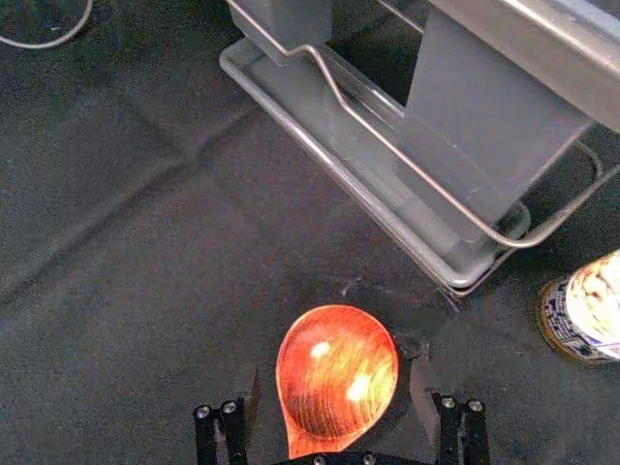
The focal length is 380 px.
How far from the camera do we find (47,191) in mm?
264

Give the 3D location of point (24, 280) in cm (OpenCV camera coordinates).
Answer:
(-18.1, 3.0, 24.0)

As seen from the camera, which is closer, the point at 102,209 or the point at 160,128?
the point at 102,209

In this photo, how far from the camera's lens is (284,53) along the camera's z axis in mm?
226

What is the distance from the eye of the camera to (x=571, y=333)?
0.180 m

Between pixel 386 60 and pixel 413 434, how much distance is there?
10.06 inches

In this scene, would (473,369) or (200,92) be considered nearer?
(473,369)

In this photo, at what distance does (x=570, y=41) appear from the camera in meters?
0.087

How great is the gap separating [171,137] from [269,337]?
163 mm

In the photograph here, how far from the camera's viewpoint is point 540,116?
0.380ft

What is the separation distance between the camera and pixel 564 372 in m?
0.199

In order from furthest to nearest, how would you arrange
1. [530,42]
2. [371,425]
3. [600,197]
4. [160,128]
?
1. [160,128]
2. [600,197]
3. [371,425]
4. [530,42]

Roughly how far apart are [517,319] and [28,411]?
278mm

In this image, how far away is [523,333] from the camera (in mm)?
207

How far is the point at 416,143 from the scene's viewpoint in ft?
0.611

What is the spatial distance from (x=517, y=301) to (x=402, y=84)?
6.72 inches

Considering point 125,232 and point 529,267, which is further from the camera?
point 125,232

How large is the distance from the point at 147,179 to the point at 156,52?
12.2 cm

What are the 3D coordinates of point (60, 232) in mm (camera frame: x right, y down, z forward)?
(-165, -1, 252)

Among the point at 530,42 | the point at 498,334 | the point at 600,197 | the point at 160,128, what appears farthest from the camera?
the point at 160,128

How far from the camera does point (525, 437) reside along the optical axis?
0.190 m

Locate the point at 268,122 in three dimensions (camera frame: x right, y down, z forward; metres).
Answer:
(-0.030, -0.081, 0.278)

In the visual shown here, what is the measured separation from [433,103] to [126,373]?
213mm
